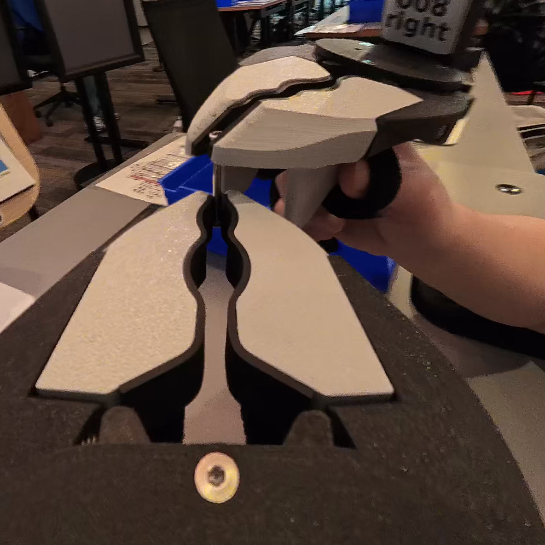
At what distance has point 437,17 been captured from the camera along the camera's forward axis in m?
0.17

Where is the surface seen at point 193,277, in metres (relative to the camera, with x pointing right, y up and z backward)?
(-0.021, 0.000, -0.091)

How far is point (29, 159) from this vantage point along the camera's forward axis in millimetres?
354

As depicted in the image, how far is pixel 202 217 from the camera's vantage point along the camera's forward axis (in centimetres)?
10.9

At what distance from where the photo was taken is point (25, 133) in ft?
8.28

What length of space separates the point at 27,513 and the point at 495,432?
6.9cm

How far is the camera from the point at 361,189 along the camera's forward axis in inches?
6.14

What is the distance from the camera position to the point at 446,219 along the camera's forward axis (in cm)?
25.6

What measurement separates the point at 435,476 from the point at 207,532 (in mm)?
34

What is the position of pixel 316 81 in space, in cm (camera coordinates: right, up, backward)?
(1.7, 7.9, -14.4)

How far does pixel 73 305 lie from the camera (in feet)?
0.25

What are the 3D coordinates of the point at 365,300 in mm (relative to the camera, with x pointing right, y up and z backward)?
(19, -5, -89)

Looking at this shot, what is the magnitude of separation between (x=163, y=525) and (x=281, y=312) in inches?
1.71

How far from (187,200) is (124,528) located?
0.09 meters

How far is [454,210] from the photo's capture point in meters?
0.27

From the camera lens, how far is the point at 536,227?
1.114 feet
